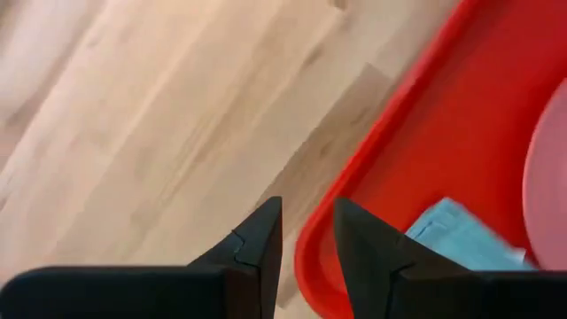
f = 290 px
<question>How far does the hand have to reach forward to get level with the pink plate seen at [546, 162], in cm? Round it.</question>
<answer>Looks like 12 cm.</answer>
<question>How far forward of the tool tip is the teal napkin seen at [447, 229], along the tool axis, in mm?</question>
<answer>That'd be 112 mm.</answer>
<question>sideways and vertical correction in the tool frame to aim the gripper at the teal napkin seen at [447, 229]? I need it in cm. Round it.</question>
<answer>You'd move 13 cm to the right and 8 cm down.</answer>
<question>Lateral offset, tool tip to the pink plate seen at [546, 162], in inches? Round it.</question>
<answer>Maybe 8 in to the right.</answer>
